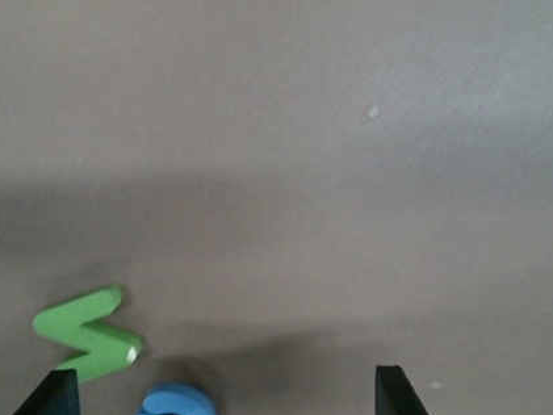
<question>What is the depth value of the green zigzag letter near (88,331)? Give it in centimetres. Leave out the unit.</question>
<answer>18.3</answer>
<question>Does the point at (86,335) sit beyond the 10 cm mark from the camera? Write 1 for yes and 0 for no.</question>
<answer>1</answer>
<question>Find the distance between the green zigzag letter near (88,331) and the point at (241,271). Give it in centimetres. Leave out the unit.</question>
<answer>5.9</answer>
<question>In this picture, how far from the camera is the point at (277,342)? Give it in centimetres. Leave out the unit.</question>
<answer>19.2</answer>
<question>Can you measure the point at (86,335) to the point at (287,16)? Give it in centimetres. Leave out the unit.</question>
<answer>13.6</answer>
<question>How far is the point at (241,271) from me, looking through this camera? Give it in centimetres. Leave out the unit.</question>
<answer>18.9</answer>
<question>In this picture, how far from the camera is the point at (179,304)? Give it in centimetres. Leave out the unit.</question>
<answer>19.0</answer>
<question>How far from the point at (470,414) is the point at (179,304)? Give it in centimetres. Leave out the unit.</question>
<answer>11.8</answer>
